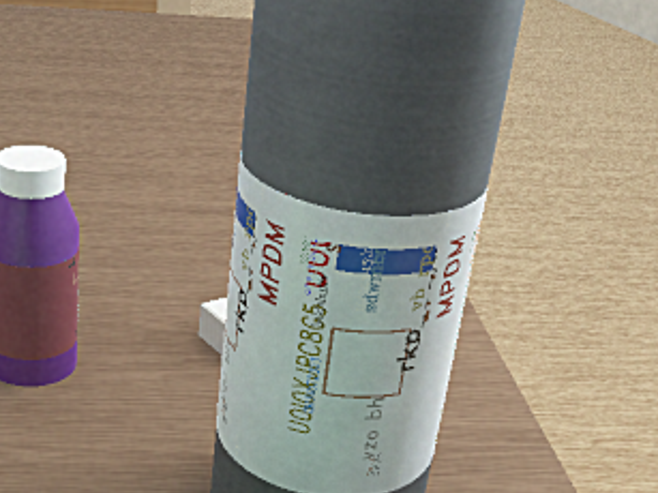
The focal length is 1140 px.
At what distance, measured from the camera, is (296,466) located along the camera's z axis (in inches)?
16.36

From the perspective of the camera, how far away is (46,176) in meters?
0.49

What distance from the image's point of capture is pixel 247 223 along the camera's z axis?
39.6 centimetres

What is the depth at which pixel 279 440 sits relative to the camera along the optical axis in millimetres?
414

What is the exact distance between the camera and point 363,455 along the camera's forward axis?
0.41 metres

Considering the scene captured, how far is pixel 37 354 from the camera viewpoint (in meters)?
0.52

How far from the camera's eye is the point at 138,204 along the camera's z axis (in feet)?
2.39
